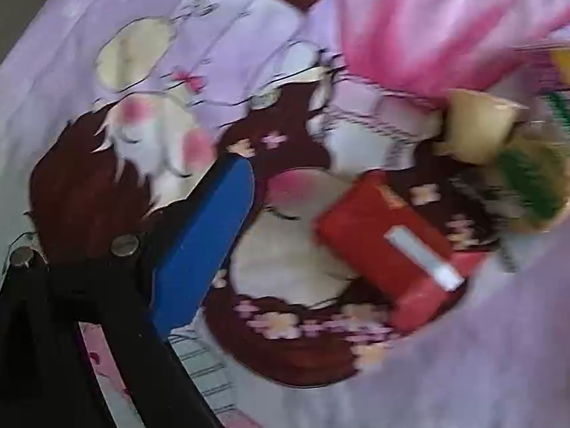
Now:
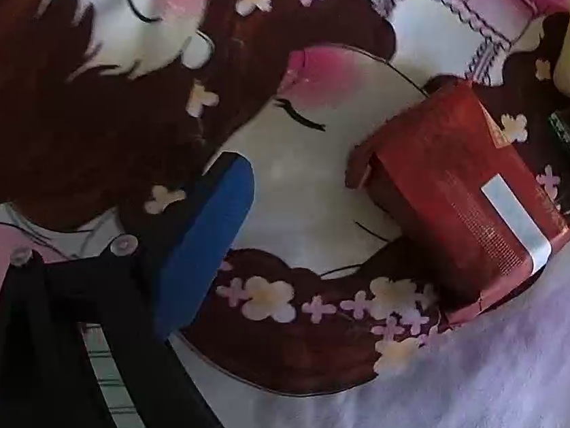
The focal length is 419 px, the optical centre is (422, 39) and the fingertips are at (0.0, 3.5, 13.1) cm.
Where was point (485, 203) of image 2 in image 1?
[392, 245]
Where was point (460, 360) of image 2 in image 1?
[420, 356]
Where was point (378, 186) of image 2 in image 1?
[330, 246]
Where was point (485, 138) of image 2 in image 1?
[382, 205]
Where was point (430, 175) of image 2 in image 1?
[352, 233]
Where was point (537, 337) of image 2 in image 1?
[481, 337]
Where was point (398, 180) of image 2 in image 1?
[335, 241]
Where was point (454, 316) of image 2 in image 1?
[400, 324]
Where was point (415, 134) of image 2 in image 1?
[342, 210]
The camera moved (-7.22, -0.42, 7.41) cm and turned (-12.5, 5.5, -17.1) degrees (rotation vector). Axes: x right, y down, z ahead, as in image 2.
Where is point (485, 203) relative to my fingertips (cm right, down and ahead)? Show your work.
Match in image 1: (392, 245)
Lens distortion: too large to triangulate
Estimated depth ≈ 11.7 cm
Right of the camera ≈ 1.9 cm
Down from the camera ≈ 4.9 cm
Offset = (right, down, depth) - fingertips = (1.9, 4.9, 11.7) - (0.0, 3.5, 13.1) = (1.9, 1.4, -1.4) cm
If I closed now, would that point be between the fingertips? yes
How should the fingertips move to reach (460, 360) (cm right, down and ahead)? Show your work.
Match in image 1: (420, 356)
Lens distortion: too large to triangulate
Estimated depth ≈ 11.5 cm
Right of the camera ≈ 1.4 cm
Down from the camera ≈ 11.3 cm
Offset = (right, down, depth) - fingertips = (1.4, 11.3, 11.5) - (0.0, 3.5, 13.1) = (1.4, 7.8, -1.6) cm
If I closed now, would that point be between the fingertips? no
